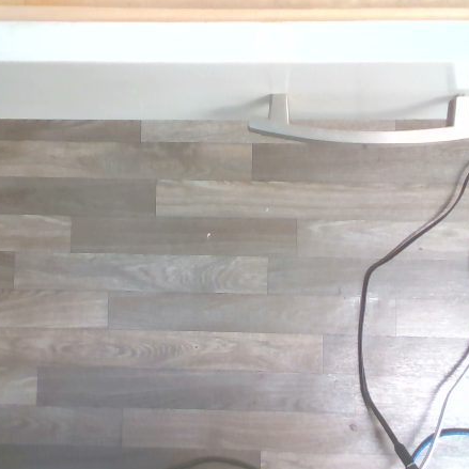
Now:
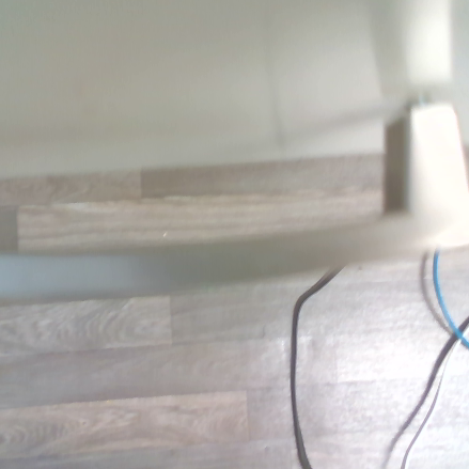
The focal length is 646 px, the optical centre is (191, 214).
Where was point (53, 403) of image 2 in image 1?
[174, 330]
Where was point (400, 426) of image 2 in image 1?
[444, 374]
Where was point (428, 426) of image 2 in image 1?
[467, 376]
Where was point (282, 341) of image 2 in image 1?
[354, 299]
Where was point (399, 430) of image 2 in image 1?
[443, 377]
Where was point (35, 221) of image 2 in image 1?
[170, 192]
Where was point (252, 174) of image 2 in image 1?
[339, 168]
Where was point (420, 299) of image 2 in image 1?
[468, 276]
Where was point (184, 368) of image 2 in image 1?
[275, 313]
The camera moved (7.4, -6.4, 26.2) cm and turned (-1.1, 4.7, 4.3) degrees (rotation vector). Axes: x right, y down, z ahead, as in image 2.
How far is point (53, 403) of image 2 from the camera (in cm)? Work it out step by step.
Match in image 1: (174, 330)
Lens distortion: small
Corrected for the turn = (174, 330) rotated by (1.1, -4.7, -4.3) degrees = (129, 321)
Shift in y = 321 − 403 = -82 px
Pixels from centre = 321 − 214 = 107 px
Depth = (focal length × move down − pixels from centre × move ahead) / shift = (646 × (-6.4) − 107 × 26.2) / (-82) = (-4134.4 − 2803.4) / (-82) = -6937.8 / (-82) = 84.6 cm
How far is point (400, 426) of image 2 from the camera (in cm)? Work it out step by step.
Match in image 1: (444, 374)
Lens distortion: small
Corrected for the turn = (444, 374) rotated by (1.1, -4.7, -4.3) degrees = (394, 340)
Shift in y = 340 − 426 = -86 px
Pixels from centre = 340 − 214 = 126 px
Depth = (focal length × move down − pixels from centre × move ahead) / shift = (646 × (-6.4) − 126 × 26.2) / (-86) = (-4134.4 − 3301.2) / (-86) = -7435.6 / (-86) = 86.5 cm
